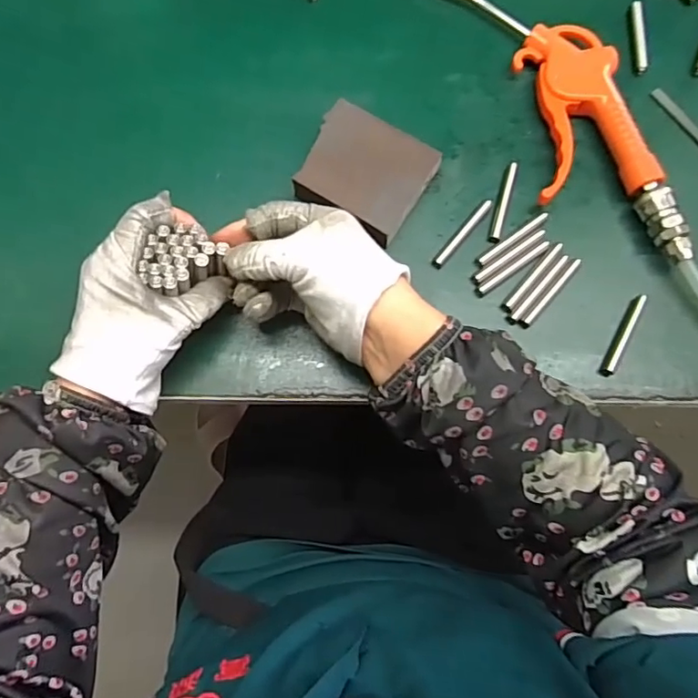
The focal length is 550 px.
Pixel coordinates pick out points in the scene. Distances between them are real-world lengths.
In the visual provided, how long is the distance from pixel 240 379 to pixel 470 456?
0.505 feet

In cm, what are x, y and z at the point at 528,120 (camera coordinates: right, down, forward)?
(13.0, -16.5, 39.5)

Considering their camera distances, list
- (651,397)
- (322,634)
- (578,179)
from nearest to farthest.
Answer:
(322,634) < (651,397) < (578,179)

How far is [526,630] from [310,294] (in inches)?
8.34

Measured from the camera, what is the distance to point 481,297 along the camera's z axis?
0.366 meters

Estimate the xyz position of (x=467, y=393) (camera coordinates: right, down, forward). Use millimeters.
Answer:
(61, 23, 279)

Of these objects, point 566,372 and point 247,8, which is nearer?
point 566,372

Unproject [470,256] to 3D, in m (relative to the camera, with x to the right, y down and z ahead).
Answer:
(0.082, -0.063, 0.370)

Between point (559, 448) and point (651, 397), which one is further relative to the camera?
point (651, 397)

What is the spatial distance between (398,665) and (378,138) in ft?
1.007

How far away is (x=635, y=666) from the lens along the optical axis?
0.225 m

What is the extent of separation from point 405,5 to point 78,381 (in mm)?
357

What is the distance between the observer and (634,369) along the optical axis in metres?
0.349

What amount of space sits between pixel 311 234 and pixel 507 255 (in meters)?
0.140

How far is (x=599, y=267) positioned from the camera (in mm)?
372

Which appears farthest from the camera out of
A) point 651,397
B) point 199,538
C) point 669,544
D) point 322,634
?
point 199,538

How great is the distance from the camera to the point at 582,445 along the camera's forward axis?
0.913ft

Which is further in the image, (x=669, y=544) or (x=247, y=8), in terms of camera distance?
(x=247, y=8)

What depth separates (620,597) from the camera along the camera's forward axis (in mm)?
256

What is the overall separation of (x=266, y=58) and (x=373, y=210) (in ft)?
0.509

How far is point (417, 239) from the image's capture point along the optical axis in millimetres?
377

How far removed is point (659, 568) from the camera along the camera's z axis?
9.94 inches

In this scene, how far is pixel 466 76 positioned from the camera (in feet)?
1.321
